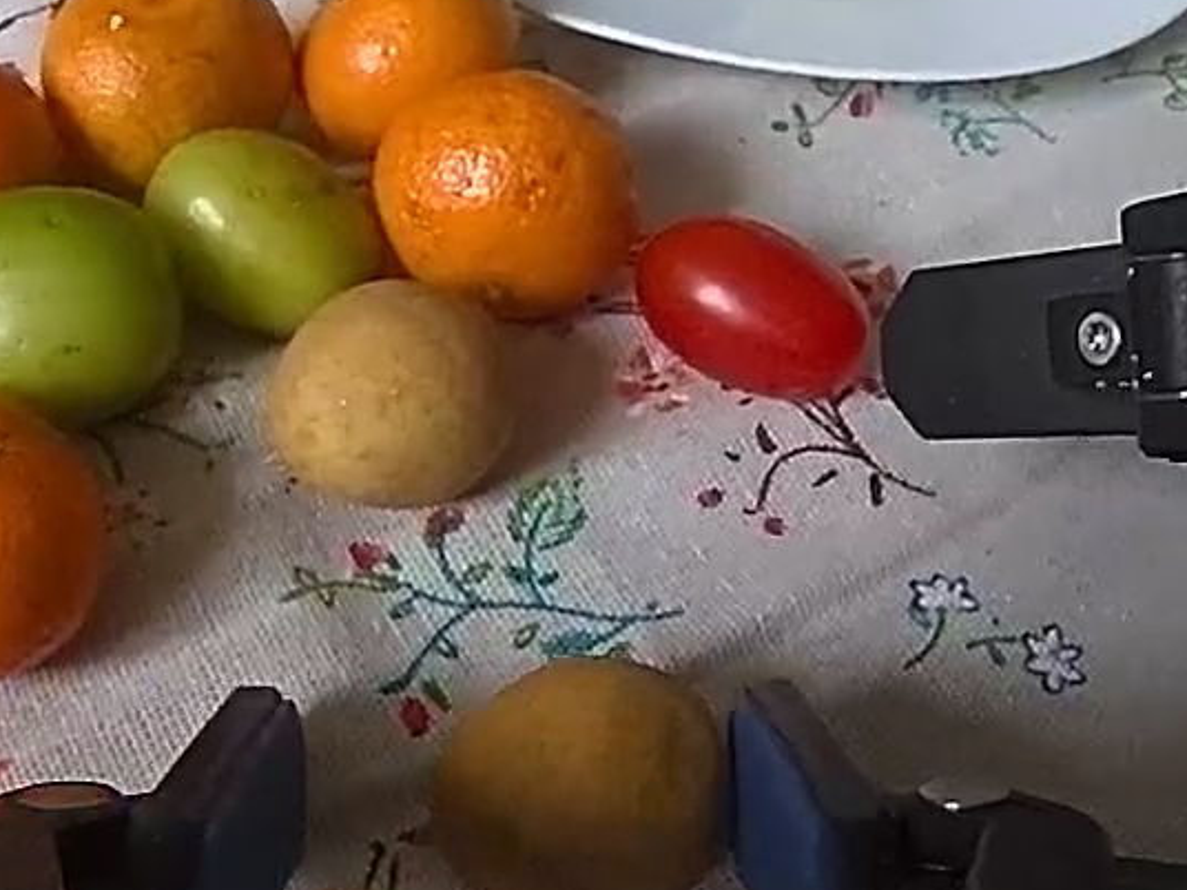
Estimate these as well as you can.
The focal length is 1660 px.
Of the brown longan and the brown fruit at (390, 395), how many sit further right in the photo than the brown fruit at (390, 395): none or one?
one
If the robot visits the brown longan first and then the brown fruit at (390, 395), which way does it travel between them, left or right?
left
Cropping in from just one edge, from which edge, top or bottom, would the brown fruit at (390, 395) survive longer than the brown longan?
bottom
